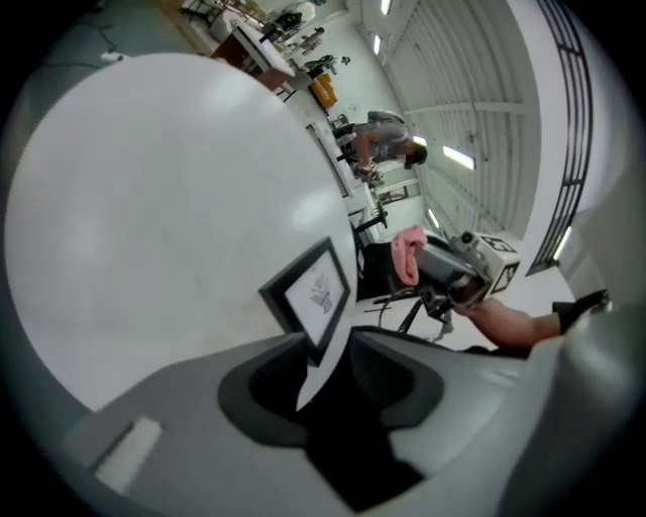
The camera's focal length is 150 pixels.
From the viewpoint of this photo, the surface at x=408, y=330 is 111.3 cm away.
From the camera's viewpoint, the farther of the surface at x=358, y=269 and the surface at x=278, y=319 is the surface at x=358, y=269.
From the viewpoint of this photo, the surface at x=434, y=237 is 20.2 cm away.
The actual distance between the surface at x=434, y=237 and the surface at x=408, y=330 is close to 122.4 cm.
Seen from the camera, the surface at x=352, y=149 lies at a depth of 112.1 cm.
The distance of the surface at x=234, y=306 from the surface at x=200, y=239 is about 6.0 cm.
